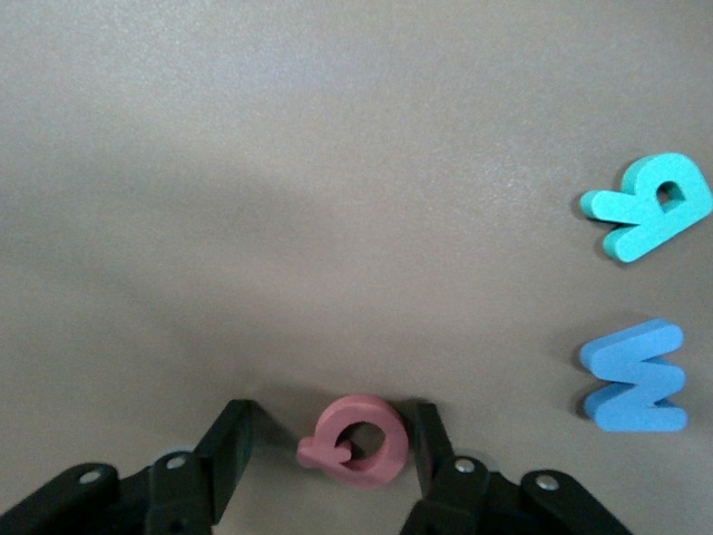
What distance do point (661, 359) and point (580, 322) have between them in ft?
0.10

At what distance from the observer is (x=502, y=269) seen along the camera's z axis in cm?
14.4

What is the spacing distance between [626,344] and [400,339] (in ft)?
0.24

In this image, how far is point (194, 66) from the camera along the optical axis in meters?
0.13

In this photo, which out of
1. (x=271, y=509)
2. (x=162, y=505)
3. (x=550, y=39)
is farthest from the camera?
(x=271, y=509)

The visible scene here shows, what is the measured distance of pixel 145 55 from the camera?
0.13 m

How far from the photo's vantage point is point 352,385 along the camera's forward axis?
0.15 metres

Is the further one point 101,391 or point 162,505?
point 101,391

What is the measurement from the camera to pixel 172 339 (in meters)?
0.15

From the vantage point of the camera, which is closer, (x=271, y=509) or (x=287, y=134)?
(x=287, y=134)

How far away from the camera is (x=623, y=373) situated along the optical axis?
143 millimetres

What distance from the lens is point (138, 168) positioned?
137 mm

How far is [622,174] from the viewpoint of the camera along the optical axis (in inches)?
5.50

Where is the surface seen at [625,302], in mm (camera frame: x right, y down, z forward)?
(91, 10, 147)

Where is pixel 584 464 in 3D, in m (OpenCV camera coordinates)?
(0.082, 0.070, 0.157)

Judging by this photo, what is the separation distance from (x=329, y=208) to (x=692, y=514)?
0.576 ft

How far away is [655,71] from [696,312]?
82mm
